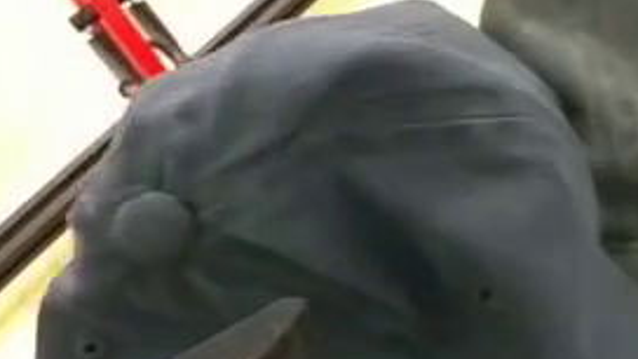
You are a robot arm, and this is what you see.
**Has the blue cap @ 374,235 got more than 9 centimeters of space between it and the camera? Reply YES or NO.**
YES.

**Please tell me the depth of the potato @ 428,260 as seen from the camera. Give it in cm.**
Not in this picture.

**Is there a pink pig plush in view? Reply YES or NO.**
NO.

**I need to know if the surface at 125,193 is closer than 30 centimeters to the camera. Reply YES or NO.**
YES.

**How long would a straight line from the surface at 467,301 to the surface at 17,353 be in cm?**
35.4 centimeters.

